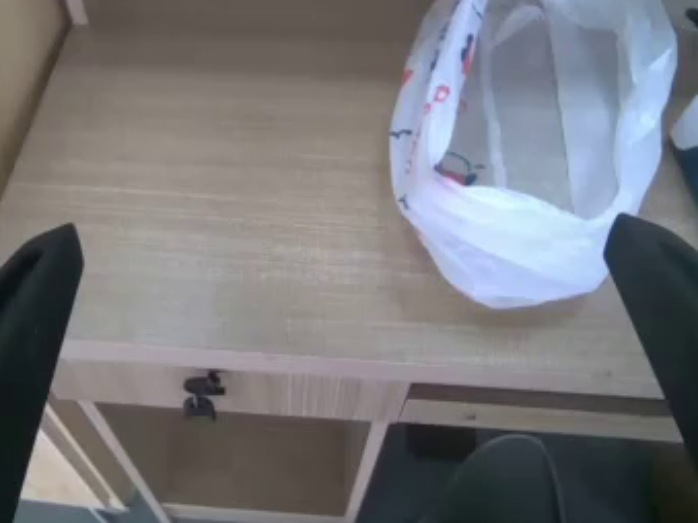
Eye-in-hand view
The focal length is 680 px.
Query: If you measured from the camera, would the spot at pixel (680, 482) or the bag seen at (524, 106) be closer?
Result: the bag seen at (524, 106)
